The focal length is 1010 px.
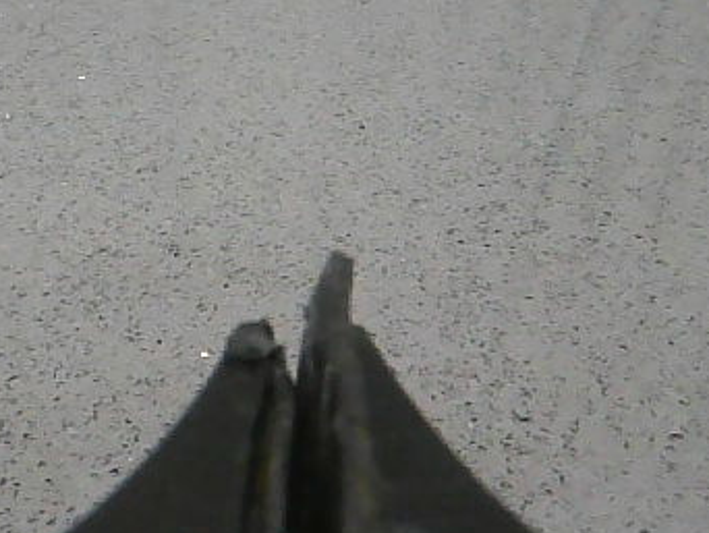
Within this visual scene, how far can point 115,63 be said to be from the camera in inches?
20.92

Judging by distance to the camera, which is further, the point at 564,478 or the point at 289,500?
the point at 564,478

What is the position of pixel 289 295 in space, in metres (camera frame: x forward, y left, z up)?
(0.382, 0.024, -0.011)

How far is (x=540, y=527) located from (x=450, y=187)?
17.7 centimetres

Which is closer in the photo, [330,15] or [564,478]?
[564,478]

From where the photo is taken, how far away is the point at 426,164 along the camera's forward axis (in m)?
0.457

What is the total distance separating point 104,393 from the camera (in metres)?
0.340

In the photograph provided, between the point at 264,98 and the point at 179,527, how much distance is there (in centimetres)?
44.0

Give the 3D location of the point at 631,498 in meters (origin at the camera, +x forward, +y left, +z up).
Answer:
(0.313, -0.081, -0.067)

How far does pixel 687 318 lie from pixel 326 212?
14.5 centimetres

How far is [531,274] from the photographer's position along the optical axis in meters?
0.395

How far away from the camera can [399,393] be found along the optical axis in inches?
4.06

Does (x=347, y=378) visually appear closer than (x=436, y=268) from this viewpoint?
Yes

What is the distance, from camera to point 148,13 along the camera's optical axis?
58.3 cm

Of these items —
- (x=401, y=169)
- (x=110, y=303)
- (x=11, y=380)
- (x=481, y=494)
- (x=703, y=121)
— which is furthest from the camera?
(x=703, y=121)

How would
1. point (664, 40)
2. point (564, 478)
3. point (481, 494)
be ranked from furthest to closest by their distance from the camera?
1. point (664, 40)
2. point (564, 478)
3. point (481, 494)

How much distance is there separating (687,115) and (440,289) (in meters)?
0.189

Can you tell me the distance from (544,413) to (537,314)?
4.9cm

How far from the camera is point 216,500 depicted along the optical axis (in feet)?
0.264

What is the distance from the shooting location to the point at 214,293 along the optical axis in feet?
1.252

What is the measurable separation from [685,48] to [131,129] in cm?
30.3

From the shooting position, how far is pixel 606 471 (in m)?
0.320

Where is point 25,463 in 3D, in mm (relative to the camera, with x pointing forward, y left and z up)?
(315, 100, -60)
